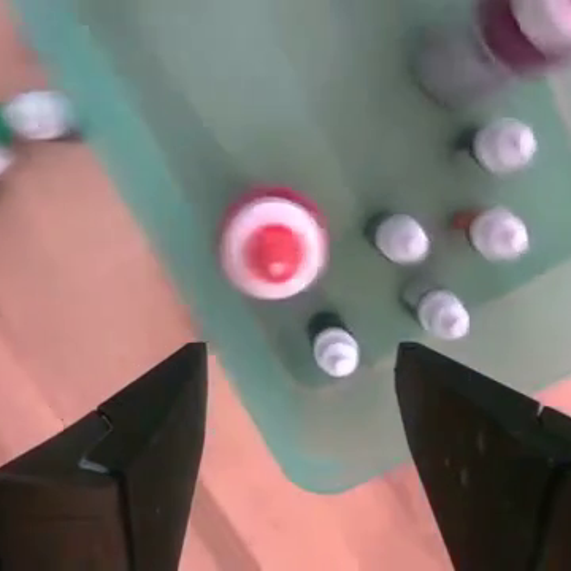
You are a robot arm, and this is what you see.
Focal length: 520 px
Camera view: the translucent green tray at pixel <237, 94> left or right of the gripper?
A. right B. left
B
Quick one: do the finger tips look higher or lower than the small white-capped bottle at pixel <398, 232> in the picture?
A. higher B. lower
B
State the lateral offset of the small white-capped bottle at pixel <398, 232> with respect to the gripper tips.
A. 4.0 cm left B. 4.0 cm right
B
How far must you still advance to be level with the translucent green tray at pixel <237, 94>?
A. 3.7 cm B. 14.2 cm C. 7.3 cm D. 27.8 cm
B
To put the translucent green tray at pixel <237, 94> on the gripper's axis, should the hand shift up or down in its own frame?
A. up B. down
A
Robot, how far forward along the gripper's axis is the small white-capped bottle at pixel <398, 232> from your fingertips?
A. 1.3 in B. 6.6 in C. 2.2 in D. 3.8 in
D
